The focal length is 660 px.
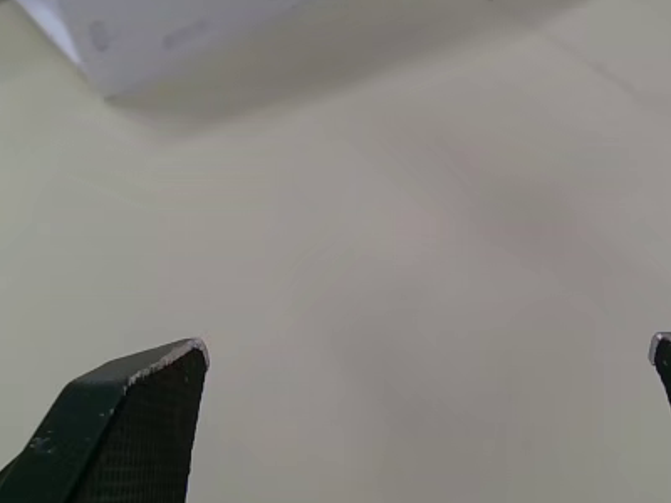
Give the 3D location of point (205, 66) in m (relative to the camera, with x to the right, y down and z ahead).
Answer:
(-0.055, -0.079, 0.292)

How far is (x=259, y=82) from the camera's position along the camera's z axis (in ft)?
0.932

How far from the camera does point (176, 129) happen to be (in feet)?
0.879

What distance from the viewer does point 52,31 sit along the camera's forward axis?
0.289 metres

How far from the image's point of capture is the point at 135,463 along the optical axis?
7.2cm

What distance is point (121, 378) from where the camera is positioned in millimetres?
74

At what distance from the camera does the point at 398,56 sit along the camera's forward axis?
29.3 centimetres

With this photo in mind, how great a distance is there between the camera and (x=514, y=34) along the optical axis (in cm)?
30.1

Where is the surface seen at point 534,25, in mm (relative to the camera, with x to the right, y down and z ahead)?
(91, -103, 304)

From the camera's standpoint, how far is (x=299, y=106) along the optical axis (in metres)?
0.275

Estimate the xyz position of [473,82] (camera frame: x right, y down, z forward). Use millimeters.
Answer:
(59, -71, 282)

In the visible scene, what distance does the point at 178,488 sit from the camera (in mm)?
86

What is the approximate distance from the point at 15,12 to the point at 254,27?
0.358ft
